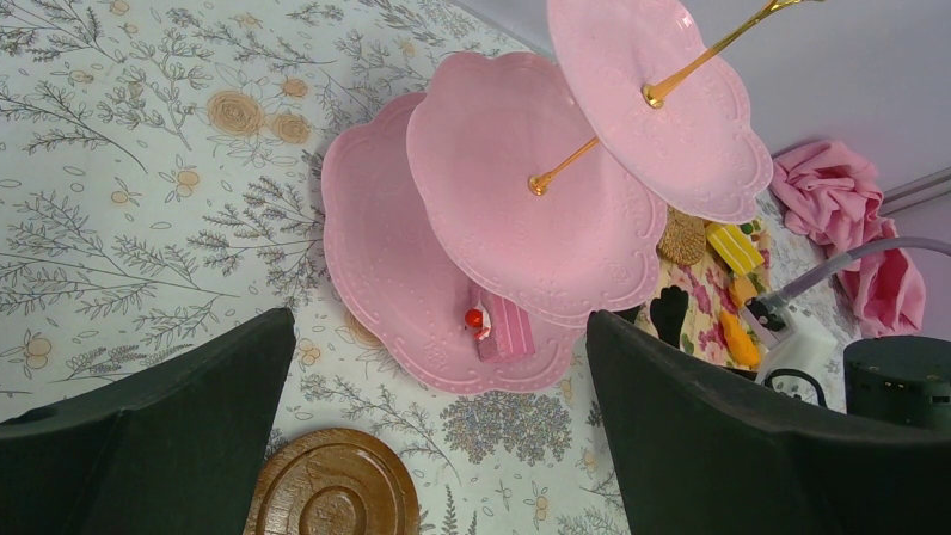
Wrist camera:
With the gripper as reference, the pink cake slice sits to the right.
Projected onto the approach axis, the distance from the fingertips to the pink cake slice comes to 0.112m.
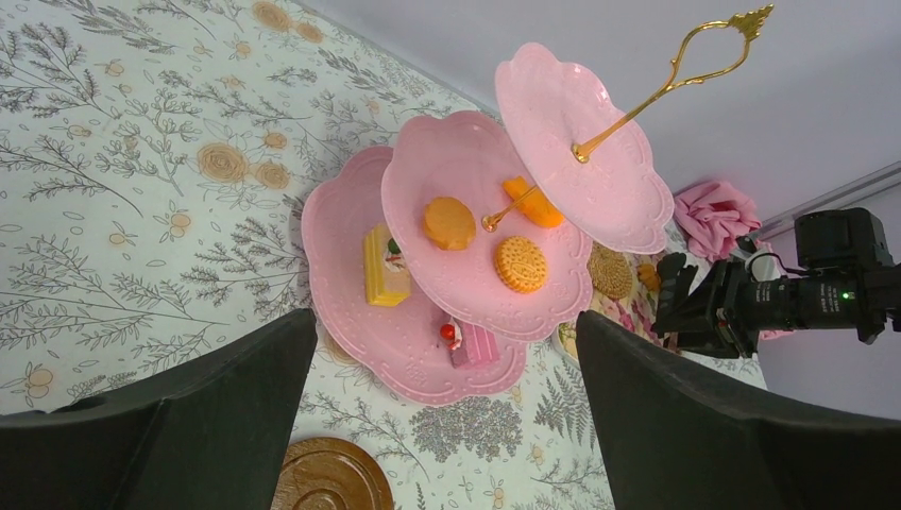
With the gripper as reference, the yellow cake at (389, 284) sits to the left.
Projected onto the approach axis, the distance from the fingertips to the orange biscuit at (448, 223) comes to 0.151m.
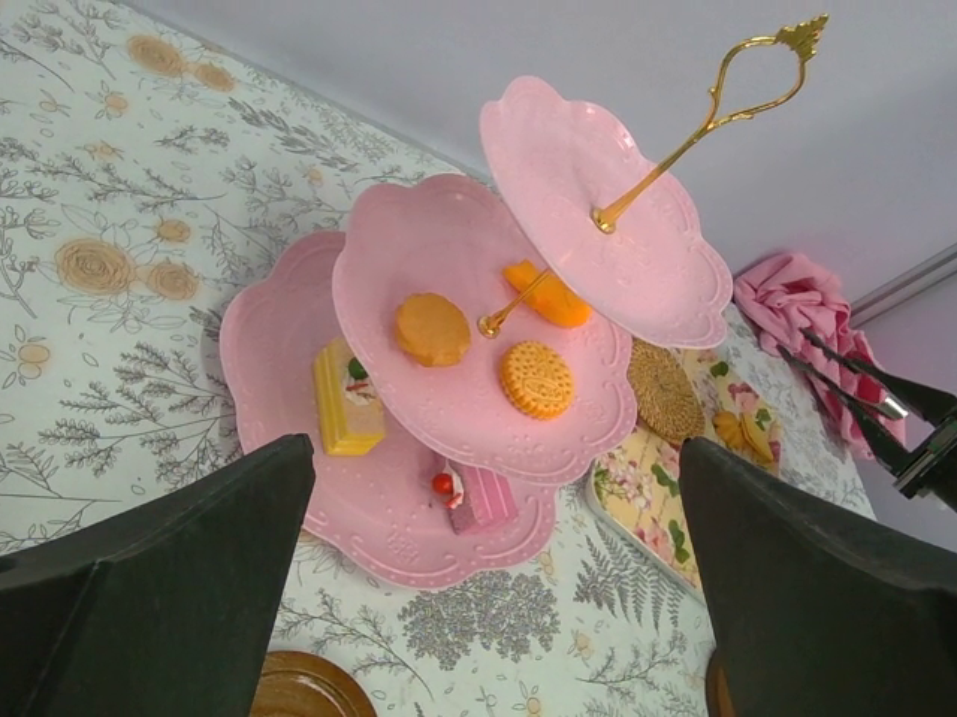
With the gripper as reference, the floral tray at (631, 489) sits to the right.
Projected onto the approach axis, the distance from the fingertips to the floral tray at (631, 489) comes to 0.187m.
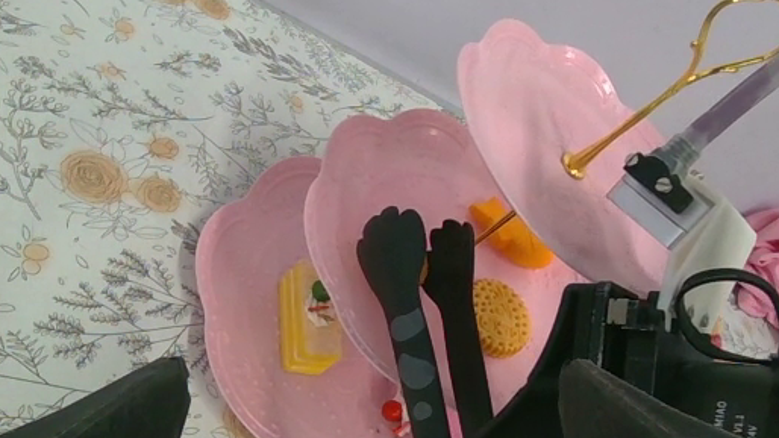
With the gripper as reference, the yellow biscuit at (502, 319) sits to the right.
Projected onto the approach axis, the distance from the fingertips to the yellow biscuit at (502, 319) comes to 0.146m.
